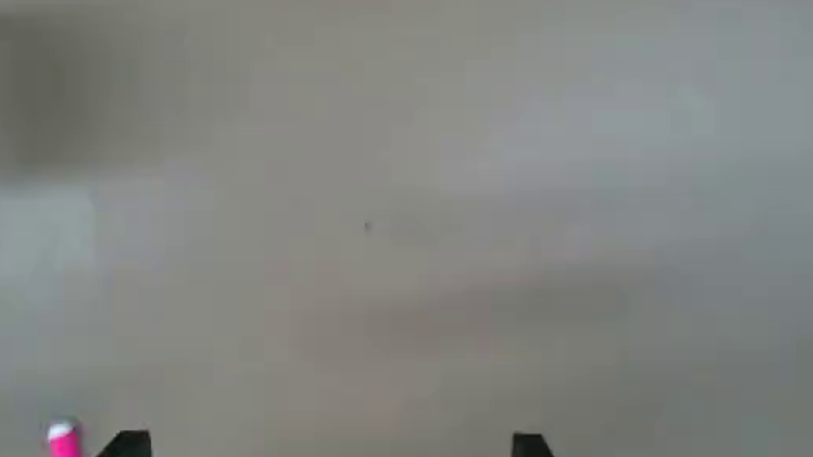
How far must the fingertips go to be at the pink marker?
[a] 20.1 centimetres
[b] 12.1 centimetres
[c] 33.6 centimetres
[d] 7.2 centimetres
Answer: [c]
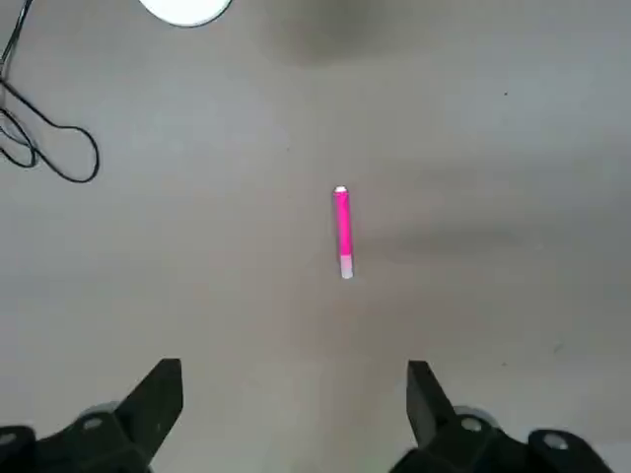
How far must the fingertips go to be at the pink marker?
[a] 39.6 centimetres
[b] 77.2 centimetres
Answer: [a]
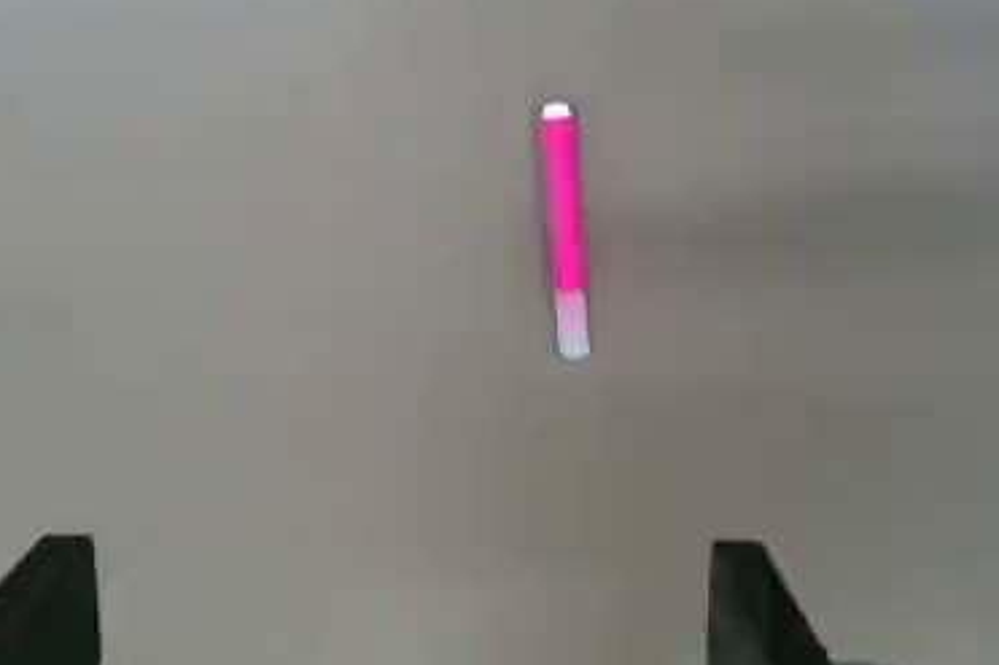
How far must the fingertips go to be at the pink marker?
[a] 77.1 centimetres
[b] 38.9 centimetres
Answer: [b]
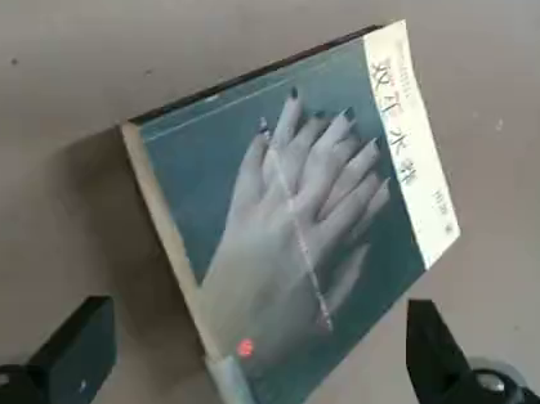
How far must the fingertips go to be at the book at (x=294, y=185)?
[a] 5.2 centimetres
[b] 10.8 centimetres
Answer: [b]
